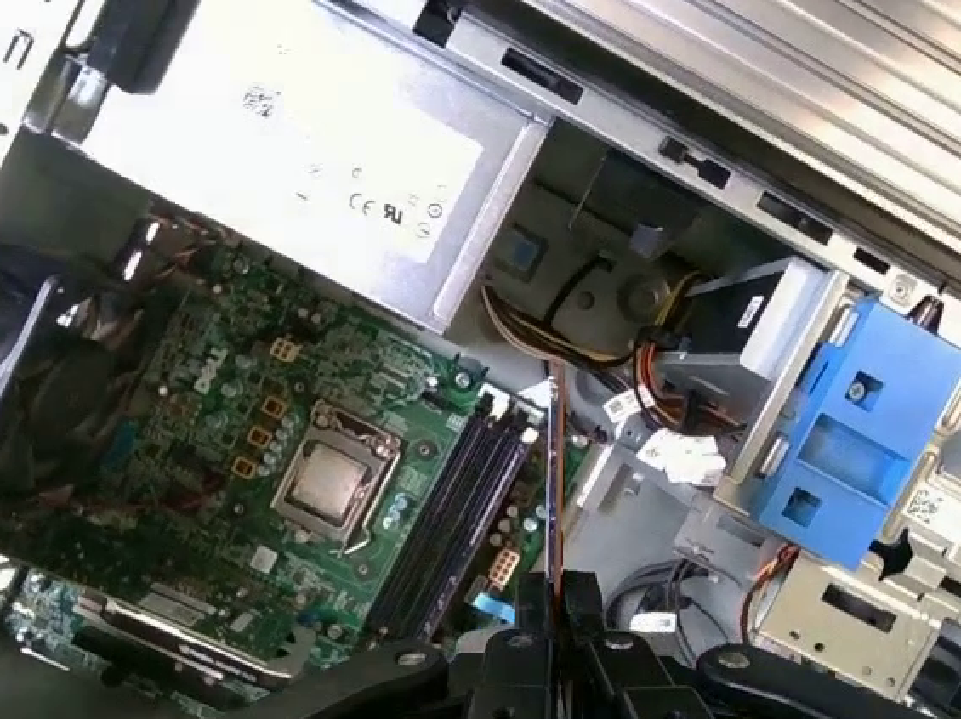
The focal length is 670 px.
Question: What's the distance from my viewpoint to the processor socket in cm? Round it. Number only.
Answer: 36

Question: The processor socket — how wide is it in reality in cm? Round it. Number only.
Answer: 5

